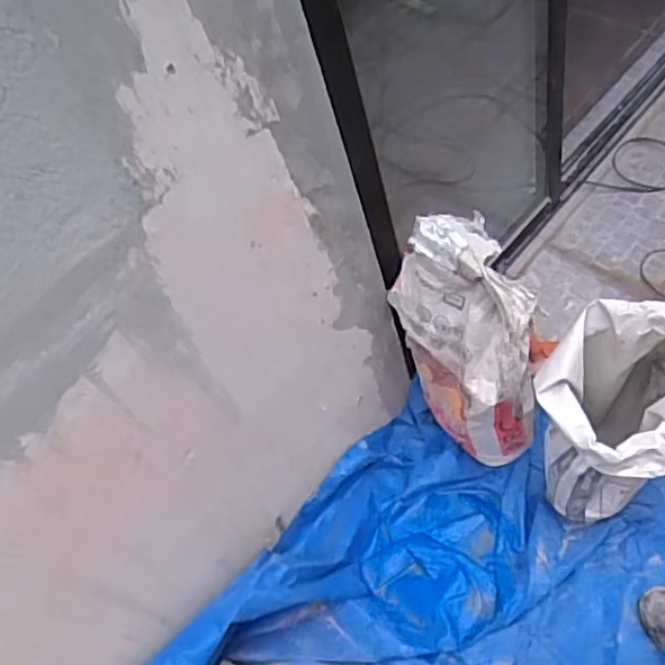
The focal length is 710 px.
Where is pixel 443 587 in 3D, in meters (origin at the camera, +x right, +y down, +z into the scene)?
(0.218, 0.477, 1.316)

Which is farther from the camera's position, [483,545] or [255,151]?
[483,545]

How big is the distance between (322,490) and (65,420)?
0.644m

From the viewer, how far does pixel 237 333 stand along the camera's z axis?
3.401 ft

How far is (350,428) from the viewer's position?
142.2 cm

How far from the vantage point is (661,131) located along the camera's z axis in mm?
1820

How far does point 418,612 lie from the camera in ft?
4.271

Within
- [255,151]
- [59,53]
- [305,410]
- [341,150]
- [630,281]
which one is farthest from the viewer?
[630,281]

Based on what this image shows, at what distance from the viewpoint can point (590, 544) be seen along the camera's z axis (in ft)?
4.154

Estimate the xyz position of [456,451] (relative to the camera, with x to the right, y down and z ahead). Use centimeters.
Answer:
(26.1, 24.2, 142.5)

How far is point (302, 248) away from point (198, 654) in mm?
675

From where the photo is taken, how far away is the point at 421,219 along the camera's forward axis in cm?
110.2

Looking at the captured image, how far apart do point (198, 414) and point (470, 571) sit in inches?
24.09

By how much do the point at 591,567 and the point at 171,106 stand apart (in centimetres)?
103.5

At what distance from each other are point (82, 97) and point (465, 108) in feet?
5.075

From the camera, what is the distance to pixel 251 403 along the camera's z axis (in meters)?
1.152

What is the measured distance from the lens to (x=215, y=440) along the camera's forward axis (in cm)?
112.3

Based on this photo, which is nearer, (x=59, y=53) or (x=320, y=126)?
(x=59, y=53)

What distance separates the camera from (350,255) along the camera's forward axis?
44.71 inches

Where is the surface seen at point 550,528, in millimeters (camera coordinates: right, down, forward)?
(424, 375, 1308)

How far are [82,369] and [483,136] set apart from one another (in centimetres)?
144.6

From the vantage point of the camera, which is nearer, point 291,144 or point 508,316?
point 291,144

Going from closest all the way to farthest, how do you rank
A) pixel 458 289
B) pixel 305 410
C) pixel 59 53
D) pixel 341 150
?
1. pixel 59 53
2. pixel 341 150
3. pixel 458 289
4. pixel 305 410
